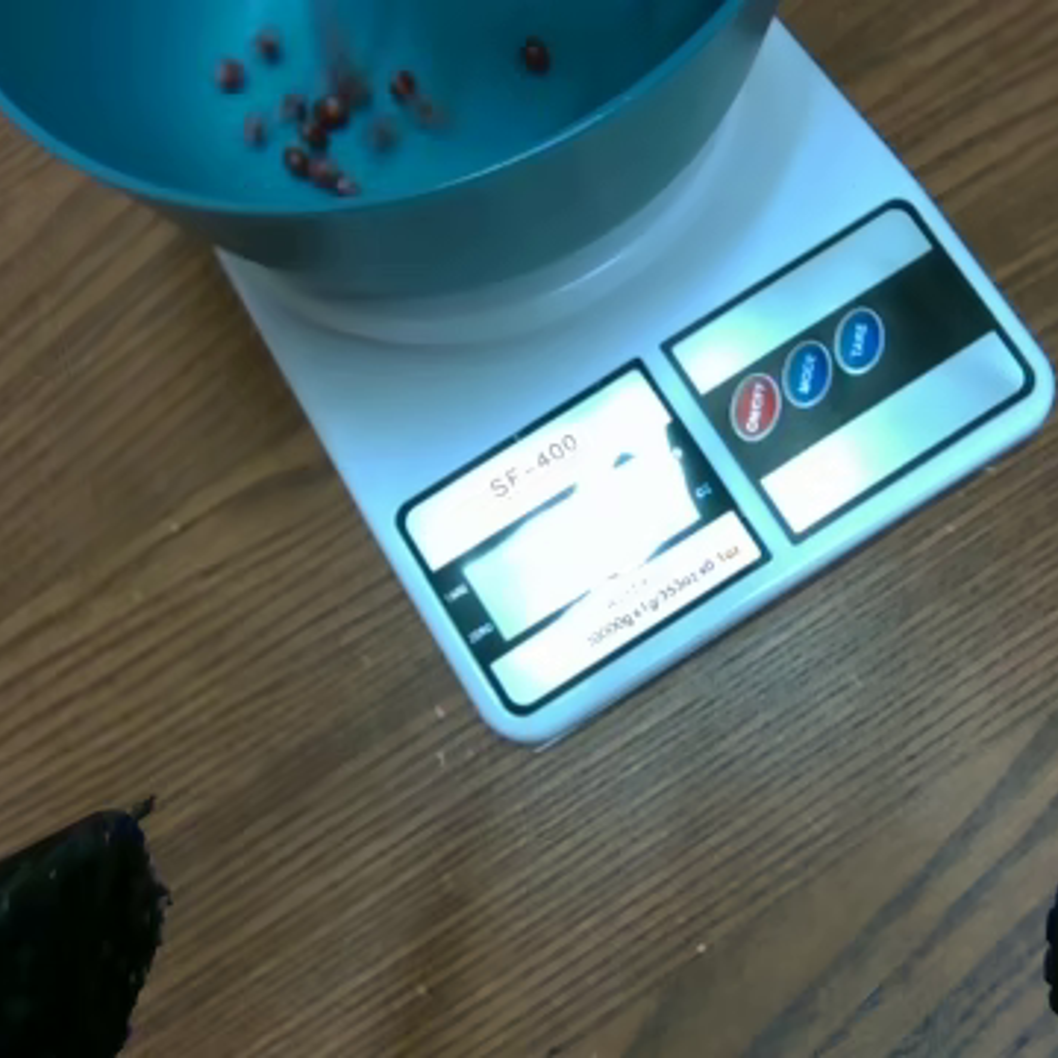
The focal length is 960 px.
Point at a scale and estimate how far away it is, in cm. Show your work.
Position in the image: (630, 430)
Endpoints: (363, 513), (914, 185)
Apparent span = sqrt((914 - 363)^2 + (513 - 185)^2) = 641 px
Physical span: about 15.0 cm
Distance from the camera = focal length * physical span / apparent span = 960 * 15.0 / 641 = 22.5 cm
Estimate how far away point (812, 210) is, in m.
0.225
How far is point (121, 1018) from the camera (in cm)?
9.1
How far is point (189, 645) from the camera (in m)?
0.238
